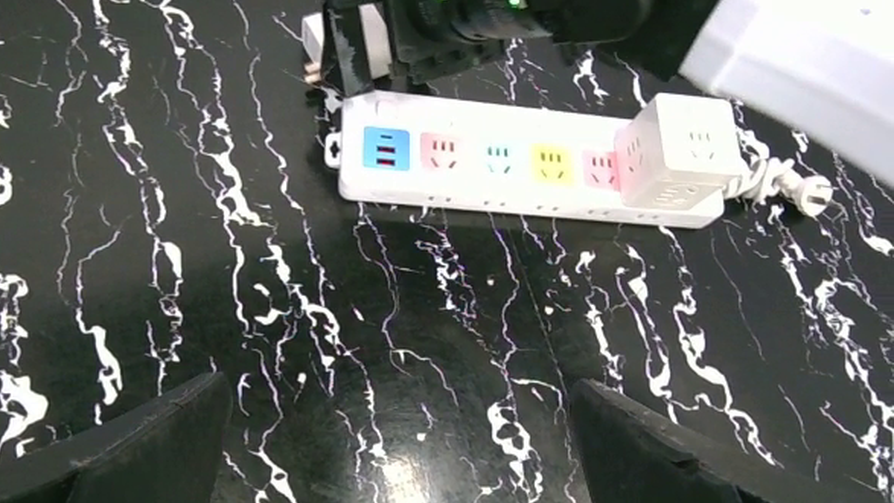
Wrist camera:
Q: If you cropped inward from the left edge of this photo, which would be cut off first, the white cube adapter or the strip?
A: The strip.
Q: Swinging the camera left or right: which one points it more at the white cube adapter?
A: Right.
